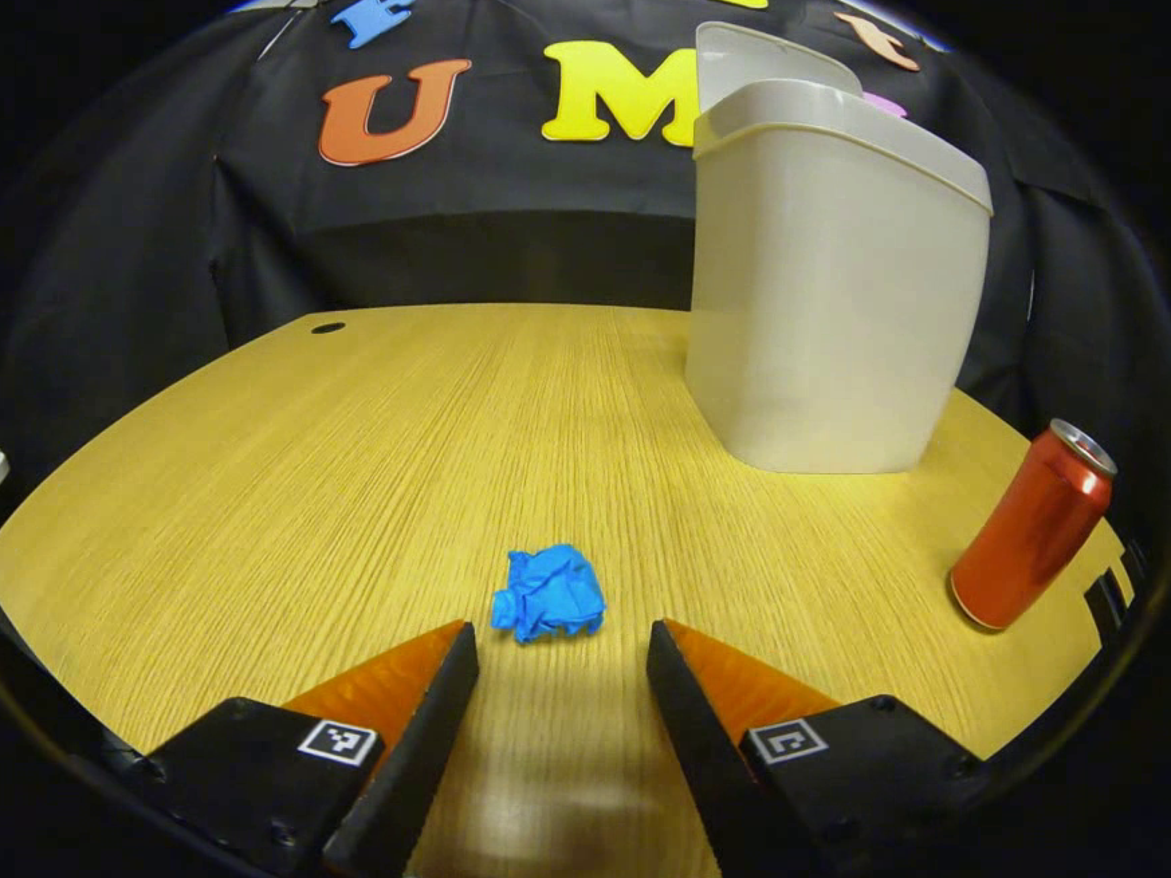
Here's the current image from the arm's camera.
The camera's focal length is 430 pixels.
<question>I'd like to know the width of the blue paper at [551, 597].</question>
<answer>Close to 4 cm.</answer>
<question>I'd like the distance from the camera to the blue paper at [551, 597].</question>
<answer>It's 14 cm away.</answer>
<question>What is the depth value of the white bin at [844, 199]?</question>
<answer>Somewhere near 14 cm.</answer>
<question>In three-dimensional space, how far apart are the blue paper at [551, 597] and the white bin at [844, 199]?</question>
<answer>Looks like 24 cm.</answer>
